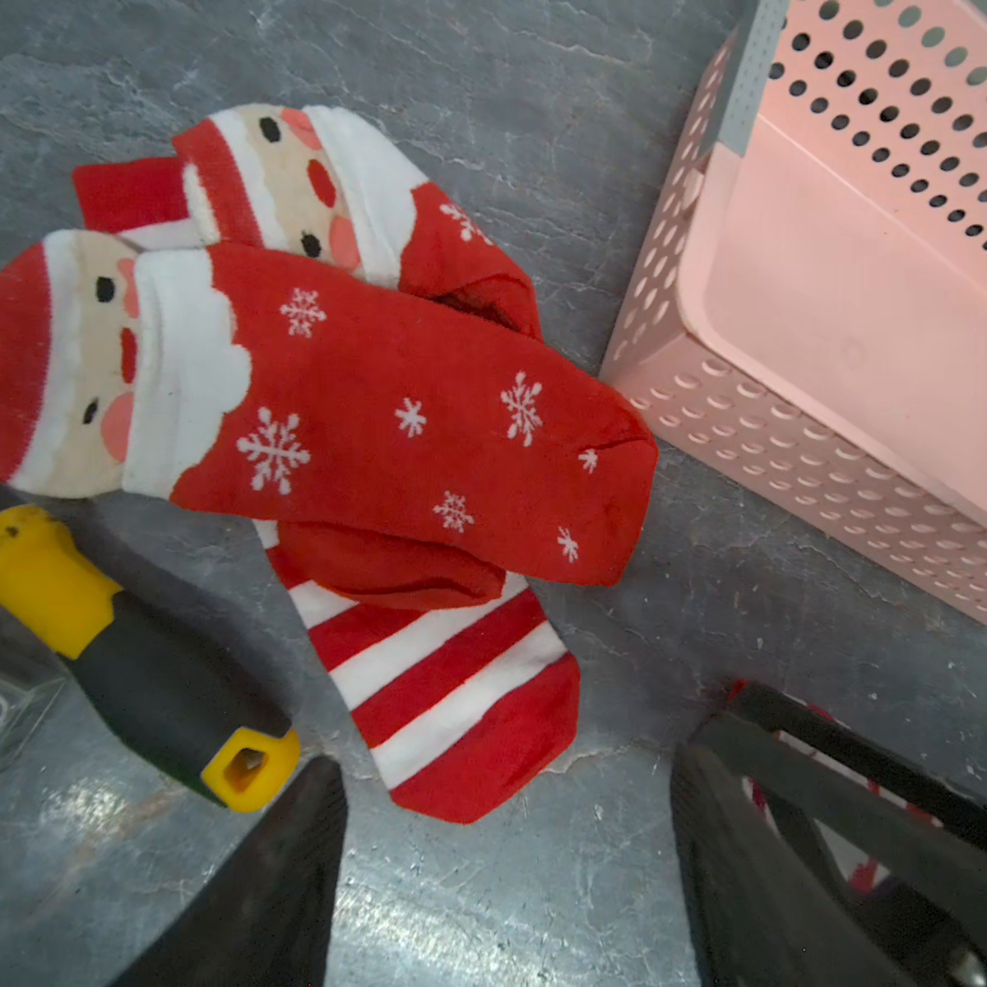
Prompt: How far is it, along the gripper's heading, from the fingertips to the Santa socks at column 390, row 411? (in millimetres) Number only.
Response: 108

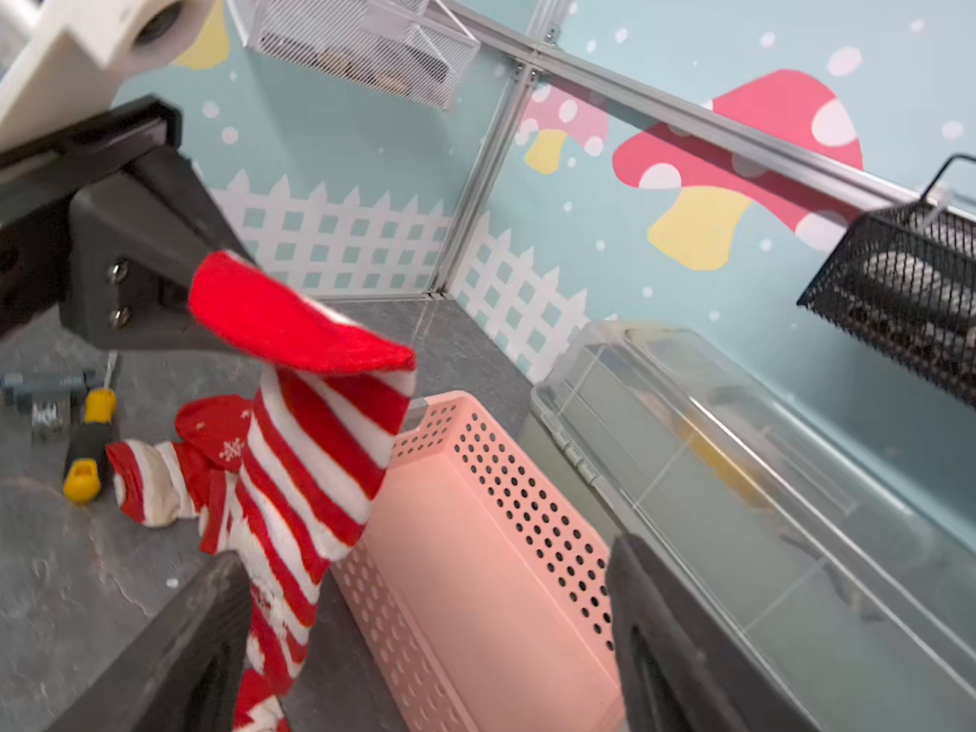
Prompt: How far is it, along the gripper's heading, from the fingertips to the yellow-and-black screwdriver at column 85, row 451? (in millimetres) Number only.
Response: 253

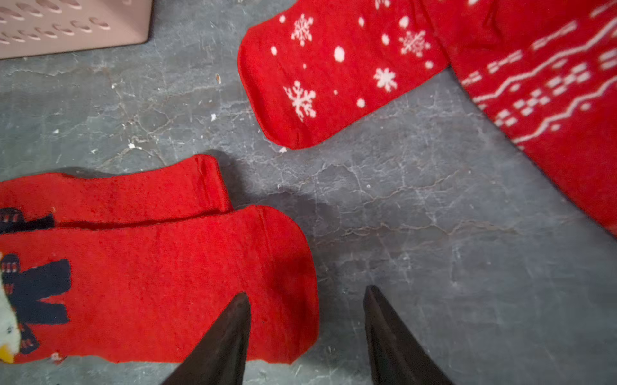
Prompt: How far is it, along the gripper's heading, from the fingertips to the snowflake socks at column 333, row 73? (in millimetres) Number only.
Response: 80

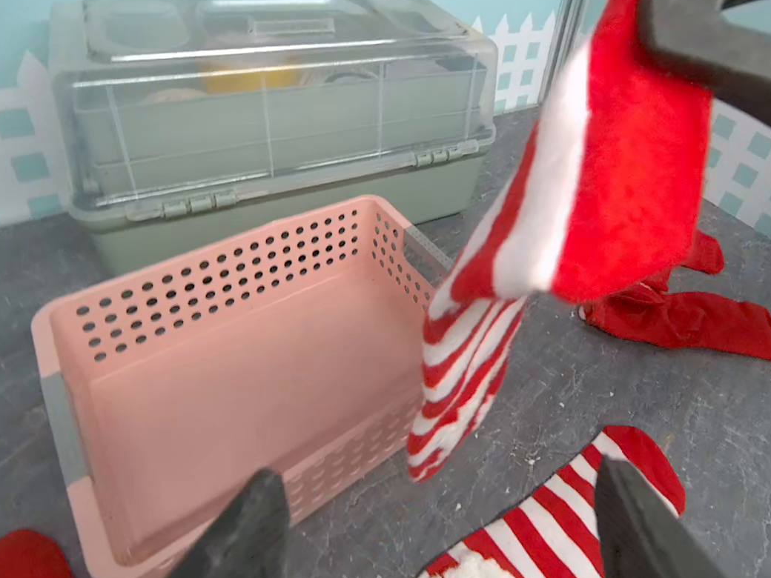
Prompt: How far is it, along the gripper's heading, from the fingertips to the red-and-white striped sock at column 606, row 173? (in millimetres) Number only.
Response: 28

